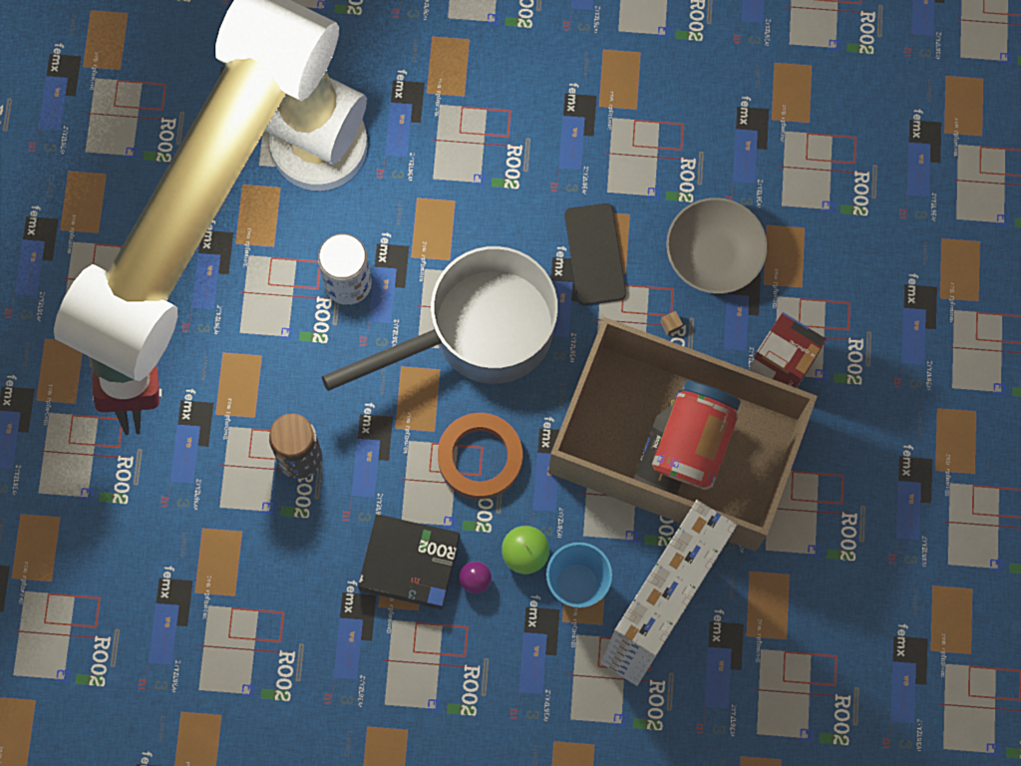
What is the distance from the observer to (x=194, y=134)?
8.269 ft

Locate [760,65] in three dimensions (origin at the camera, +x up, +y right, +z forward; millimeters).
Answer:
(457, 359, 3008)

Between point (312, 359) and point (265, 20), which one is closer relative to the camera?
point (265, 20)

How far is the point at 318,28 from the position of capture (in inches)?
98.30

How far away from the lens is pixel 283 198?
2948 mm

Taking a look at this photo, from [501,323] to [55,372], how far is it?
0.618 meters

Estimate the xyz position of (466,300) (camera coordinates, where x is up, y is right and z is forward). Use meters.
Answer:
(0.114, -0.062, 2.909)

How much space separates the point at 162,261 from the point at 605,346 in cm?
66.7

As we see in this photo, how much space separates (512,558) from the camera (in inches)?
109.08

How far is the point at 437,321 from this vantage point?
2.901 metres

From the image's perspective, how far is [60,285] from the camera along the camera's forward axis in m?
2.912

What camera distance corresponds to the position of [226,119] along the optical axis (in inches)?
98.77

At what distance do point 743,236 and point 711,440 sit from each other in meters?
0.370

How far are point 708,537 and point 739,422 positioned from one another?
0.388 meters

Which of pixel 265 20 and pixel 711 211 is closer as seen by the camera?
pixel 265 20

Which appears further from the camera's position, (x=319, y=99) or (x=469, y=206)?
(x=469, y=206)

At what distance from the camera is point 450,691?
109.28 inches
